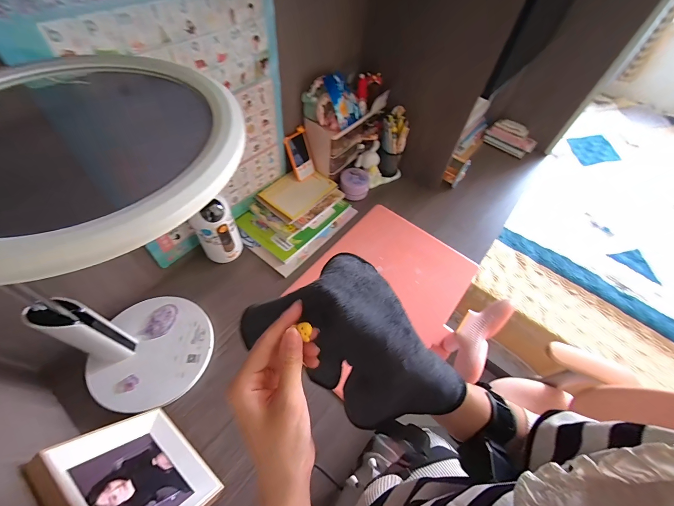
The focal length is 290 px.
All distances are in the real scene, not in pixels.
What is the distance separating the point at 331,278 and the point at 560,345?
0.76 meters

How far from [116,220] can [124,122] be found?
363 mm

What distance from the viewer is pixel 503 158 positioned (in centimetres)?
101.8

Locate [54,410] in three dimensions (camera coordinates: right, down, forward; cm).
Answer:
(-46.0, 25.6, 47.3)

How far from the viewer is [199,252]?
0.69 metres

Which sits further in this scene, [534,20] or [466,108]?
[534,20]

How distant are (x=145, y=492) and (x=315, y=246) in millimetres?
520

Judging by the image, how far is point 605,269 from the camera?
105.4 centimetres

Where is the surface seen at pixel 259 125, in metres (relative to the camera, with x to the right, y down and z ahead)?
(-0.167, -0.276, 0.630)

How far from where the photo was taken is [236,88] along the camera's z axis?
0.53 metres

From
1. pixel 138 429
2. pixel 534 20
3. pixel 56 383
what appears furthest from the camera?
pixel 534 20

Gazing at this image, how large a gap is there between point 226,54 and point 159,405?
0.61 meters

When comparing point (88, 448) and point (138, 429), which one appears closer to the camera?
point (88, 448)

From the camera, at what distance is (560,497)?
184 millimetres

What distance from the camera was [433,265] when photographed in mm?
715

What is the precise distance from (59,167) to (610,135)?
93.54 inches

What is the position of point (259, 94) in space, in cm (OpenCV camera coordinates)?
(-15.5, -31.6, 58.1)

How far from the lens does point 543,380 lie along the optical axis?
0.88 m

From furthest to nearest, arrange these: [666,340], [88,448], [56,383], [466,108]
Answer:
[666,340] > [466,108] > [56,383] > [88,448]

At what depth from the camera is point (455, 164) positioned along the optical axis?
83.0 centimetres

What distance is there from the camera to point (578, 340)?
0.92m

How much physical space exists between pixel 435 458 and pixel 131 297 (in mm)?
621

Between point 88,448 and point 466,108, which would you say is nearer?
point 88,448
